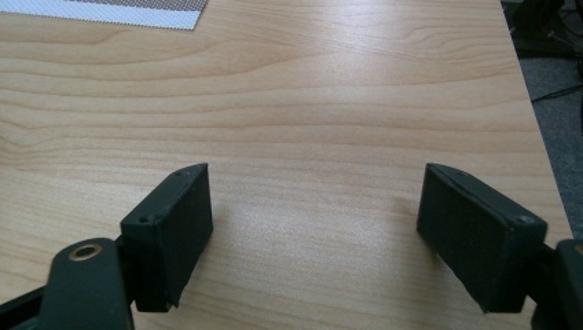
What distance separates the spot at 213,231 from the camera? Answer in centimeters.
10.3 cm
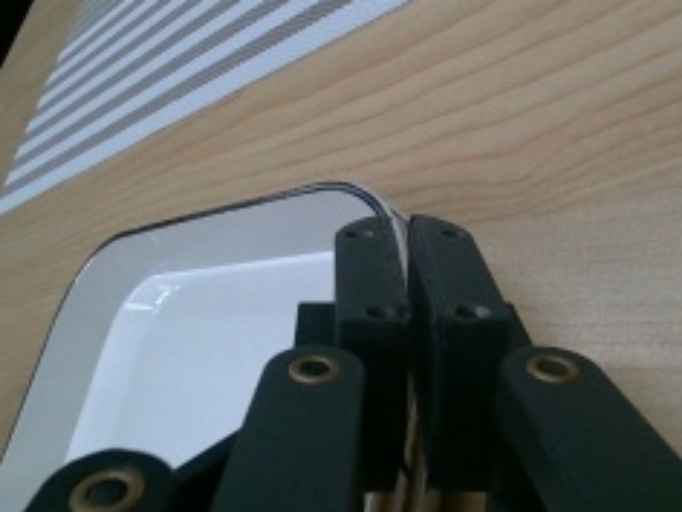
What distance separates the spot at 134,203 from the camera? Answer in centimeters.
28.6 cm
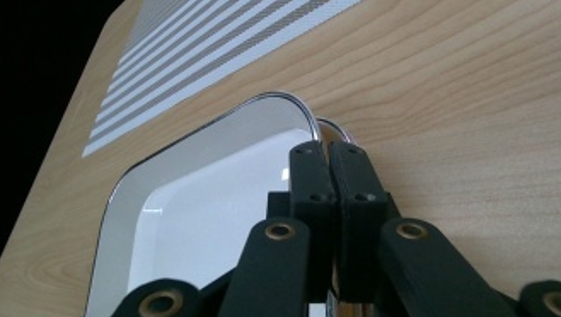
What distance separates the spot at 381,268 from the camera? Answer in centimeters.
7.3 cm
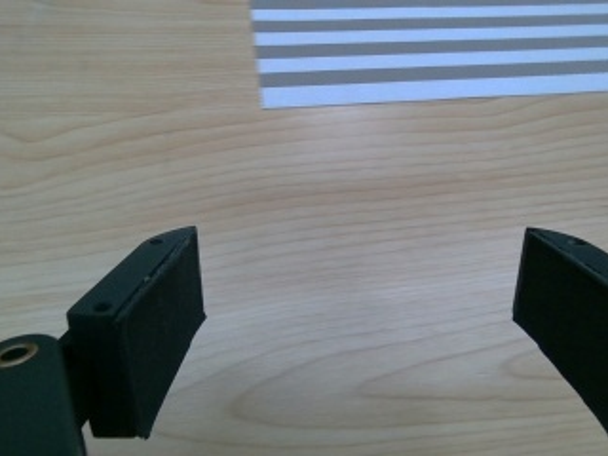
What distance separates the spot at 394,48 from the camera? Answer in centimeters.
22.5 cm
